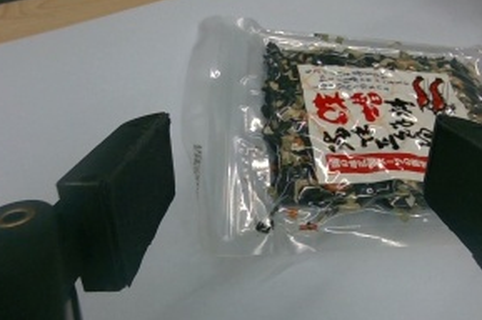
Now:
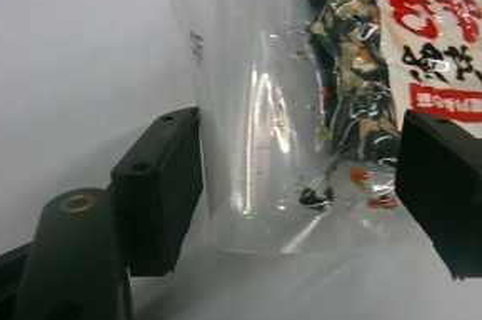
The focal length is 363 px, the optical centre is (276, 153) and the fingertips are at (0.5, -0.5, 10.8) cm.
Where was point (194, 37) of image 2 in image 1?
[196, 147]
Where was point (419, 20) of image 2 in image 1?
[335, 113]
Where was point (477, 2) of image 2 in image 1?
[379, 93]
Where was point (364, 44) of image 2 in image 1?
[298, 134]
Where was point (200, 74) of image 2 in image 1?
[200, 168]
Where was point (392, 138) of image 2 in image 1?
[316, 189]
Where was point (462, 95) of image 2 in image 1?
[362, 157]
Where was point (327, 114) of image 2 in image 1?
[273, 179]
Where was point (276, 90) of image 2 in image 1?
[243, 171]
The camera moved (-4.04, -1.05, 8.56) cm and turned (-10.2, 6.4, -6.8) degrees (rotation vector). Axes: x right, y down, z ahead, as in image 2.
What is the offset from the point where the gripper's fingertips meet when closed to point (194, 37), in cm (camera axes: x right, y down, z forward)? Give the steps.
In image 1: (196, 147)
Lens distortion: small
Without the rotation = (196, 147) rotated by (10.2, -6.4, 6.8) degrees = (155, 68)
Shift in x = 155 - 194 = -39 px
Pixels from centre = 155 - 276 = -121 px
Depth = (focal length * move right - pixels from centre * move ahead) / shift = (363 * (-4.04) - (-121) * 8.56) / (-39) = (-1466.52 - (-1035.76)) / (-39) = -430.76 / (-39) = 11.0 cm
Right of the camera = (x - centre x) * depth / focal length = (194 - 276) * 11.0 / 363 = -2.5 cm
Down from the camera = (y - centre y) * depth / focal length = (37 - 153) * 11.0 / 363 = -3.5 cm
From the fingertips = (right, down, depth) - fingertips = (-2.5, -3.5, 11.0) - (0.5, -0.5, 10.8) = (-3.0, -3.0, 0.2) cm
Between the fingers? no
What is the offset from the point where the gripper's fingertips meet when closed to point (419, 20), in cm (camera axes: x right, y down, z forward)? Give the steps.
In image 1: (335, 113)
Lens distortion: small
Without the rotation = (335, 113) rotated by (10.2, -6.4, 6.8) degrees = (304, 52)
Shift in x = 304 - 419 = -115 px
Pixels from centre = 304 - 276 = 28 px
Depth = (focal length * move right - pixels from centre * move ahead) / shift = (363 * (-4.04) - 28 * 8.56) / (-115) = (-1466.52 - 239.68) / (-115) = -1706.2 / (-115) = 14.8 cm
Right of the camera = (x - centre x) * depth / focal length = (419 - 276) * 14.8 / 363 = 5.8 cm
Down from the camera = (y - centre y) * depth / focal length = (20 - 153) * 14.8 / 363 = -5.4 cm
From the fingertips = (right, down, depth) - fingertips = (5.8, -5.4, 14.8) - (0.5, -0.5, 10.8) = (5.3, -4.9, 4.0) cm
Between the fingers? no
